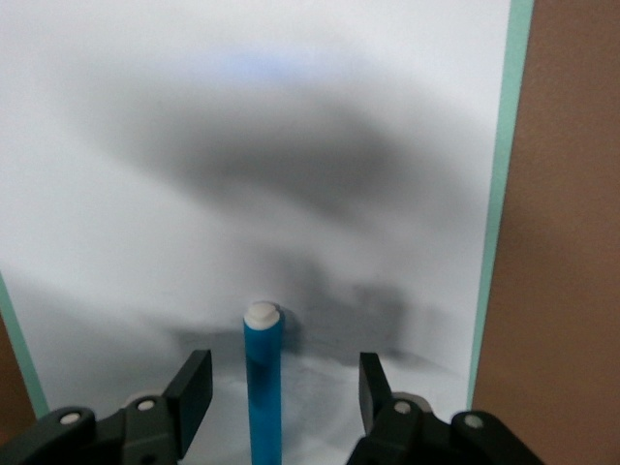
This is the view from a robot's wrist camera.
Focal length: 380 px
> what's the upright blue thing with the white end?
It looks like a marker or a similar pen-shaped stick.
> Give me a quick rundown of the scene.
A blue stick with a white tip stands between two black gripper fingers, in front of a white sheet. The sheet has green strips along its edges and soft shadows across it, and brown surface shows on both sides.
> Along the viewing direction, how far away is the spot at pixel [197, 321] (metres)? Roughly is fine. Just the number.
0.17
> Work out whether the marker seen at [263, 387] or the spot at pixel [156, 439] is the more distant one.
marker seen at [263, 387]
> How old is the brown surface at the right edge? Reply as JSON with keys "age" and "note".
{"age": null, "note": "can't tell from the photo"}
> Is the distance from the camera to the spot at pixel [185, 388] smaller than the distance from the camera to the spot at pixel [24, 417]? Reply YES or NO.
YES.
> Say whether the spot at pixel [515, 114] is located less than 0.08 m from the camera that shot this. Reply YES or NO.
NO.
